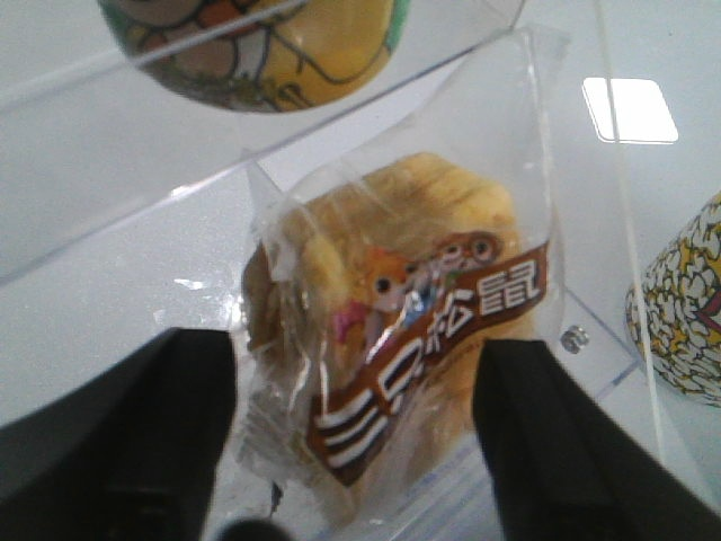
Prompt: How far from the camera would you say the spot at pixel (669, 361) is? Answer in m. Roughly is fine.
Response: 0.29 m

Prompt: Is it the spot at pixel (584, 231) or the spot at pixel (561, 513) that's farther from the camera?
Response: the spot at pixel (584, 231)

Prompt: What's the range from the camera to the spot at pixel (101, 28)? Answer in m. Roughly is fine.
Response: 0.41 m

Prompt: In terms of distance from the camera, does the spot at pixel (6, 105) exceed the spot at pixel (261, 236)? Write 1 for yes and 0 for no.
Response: 1

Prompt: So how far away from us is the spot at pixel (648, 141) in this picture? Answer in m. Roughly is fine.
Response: 0.40 m

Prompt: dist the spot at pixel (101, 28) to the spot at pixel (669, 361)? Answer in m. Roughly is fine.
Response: 0.43 m

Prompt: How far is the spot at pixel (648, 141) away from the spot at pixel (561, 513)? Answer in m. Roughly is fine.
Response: 0.39 m

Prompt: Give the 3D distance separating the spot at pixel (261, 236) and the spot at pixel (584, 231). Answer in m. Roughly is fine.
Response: 0.27 m

